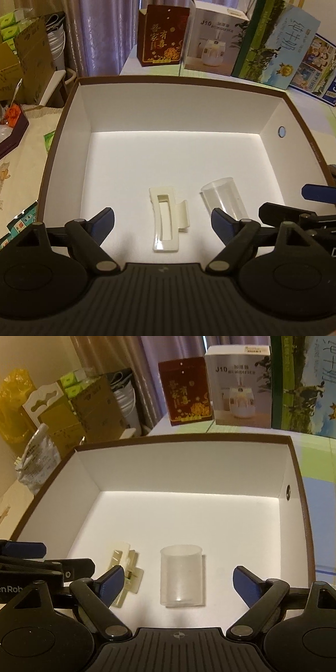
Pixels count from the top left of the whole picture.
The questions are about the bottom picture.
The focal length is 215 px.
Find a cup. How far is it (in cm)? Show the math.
Pixel: (181, 582)
Endpoints: (160, 576), (204, 576)
Size in the image = 204 - 160 = 44 px
Actual size: about 5.5 cm
Distance from the camera = focal length * actual size / size in the image = 215 * 5.5 / 44 = 26.9 cm
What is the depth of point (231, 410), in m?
0.426
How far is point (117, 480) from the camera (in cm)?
37.0
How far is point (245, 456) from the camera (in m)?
0.266
